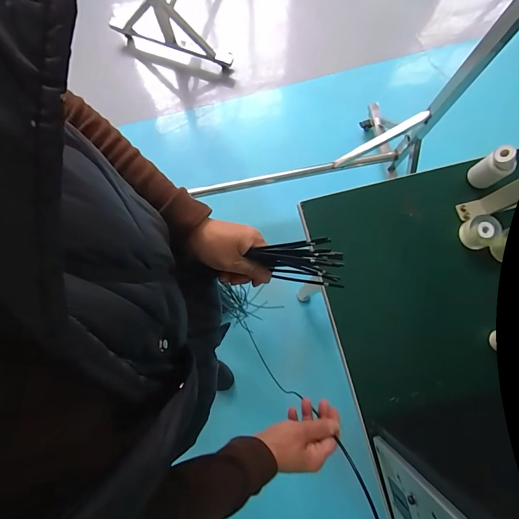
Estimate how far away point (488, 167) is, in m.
0.510
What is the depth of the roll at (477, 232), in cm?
53.6
